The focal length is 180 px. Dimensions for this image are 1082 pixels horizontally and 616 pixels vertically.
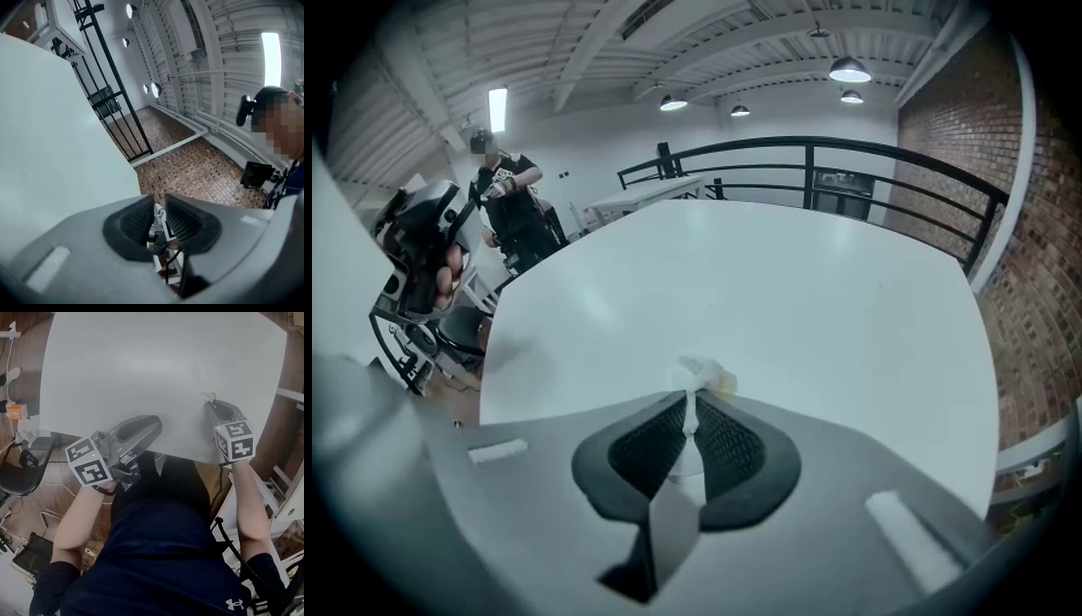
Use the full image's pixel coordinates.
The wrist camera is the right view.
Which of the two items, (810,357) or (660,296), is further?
(660,296)

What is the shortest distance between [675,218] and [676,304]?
11.40 inches

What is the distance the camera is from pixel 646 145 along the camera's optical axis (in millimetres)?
3357

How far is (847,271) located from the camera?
6.29 inches

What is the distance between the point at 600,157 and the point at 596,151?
17.5cm

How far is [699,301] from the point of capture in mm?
170

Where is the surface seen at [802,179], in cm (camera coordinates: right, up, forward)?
(260.7, 304.8, 358.1)

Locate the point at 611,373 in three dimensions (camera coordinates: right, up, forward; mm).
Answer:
(-64, -54, 126)

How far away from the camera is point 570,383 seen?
0.405 feet

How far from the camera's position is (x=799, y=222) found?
26.7 centimetres

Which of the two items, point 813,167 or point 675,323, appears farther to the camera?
point 813,167

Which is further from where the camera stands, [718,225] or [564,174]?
[564,174]

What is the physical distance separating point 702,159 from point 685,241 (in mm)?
5694

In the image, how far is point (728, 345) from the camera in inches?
5.03

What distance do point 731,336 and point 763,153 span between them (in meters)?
5.556

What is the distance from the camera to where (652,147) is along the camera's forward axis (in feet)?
11.371

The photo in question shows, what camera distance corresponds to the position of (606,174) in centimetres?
328.1
